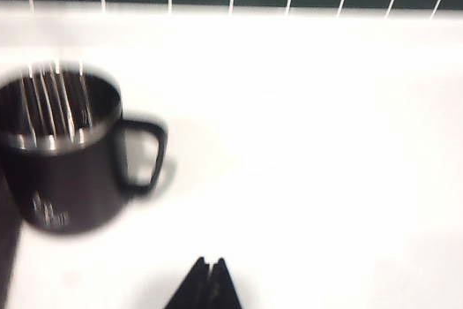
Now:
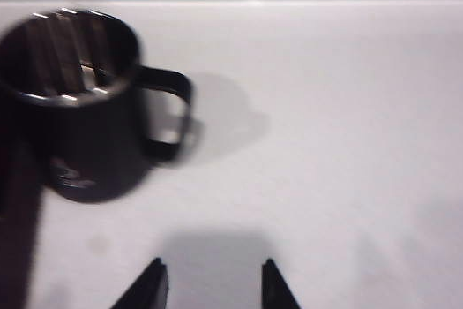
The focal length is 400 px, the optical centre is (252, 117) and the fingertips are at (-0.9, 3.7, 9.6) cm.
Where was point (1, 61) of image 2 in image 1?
out of view
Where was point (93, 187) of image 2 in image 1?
[68, 223]
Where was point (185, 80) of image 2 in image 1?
[159, 125]
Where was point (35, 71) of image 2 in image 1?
[21, 122]
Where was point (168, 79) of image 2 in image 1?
[144, 126]
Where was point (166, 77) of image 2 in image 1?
[142, 124]
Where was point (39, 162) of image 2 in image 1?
[17, 202]
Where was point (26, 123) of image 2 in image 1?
[10, 169]
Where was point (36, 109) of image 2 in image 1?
[21, 158]
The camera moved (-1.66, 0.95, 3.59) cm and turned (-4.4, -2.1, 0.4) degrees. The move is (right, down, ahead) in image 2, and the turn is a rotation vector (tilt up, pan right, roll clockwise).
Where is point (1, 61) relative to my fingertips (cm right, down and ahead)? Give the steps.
Same point in image 1: out of view, so can't triangulate
Depth ~ 23.2 cm
Right of the camera = (x - centre x) * depth / focal length = (1 - 252) * 23.2 / 400 = -14.6 cm
Down from the camera = (y - centre y) * depth / focal length = (61 - 117) * 23.2 / 400 = -3.2 cm
From the fingertips = (right, down, depth) - fingertips = (-14.6, -3.2, 23.2) - (-0.9, 3.7, 9.6) = (-13.7, -6.9, 13.6) cm
If I closed now, would that point be between the fingertips? no
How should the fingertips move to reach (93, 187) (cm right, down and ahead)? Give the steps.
Same point in image 1: (68, 223)
Lens distortion: small
With the camera's turn undone = (68, 223) rotated by (4.4, 2.1, -0.4) degrees = (89, 191)
Shift in x = 89 - 93 = -4 px, too small to triangulate
Depth ~ 27.8 cm
Right of the camera = (x - centre x) * depth / focal length = (93 - 252) * 27.8 / 400 = -11.1 cm
Down from the camera = (y - centre y) * depth / focal length = (187 - 117) * 27.8 / 400 = 4.9 cm
From the fingertips = (right, down, depth) - fingertips = (-11.1, 4.9, 27.8) - (-0.9, 3.7, 9.6) = (-10.2, 1.2, 18.2) cm
If I closed now, would that point be between the fingertips? no
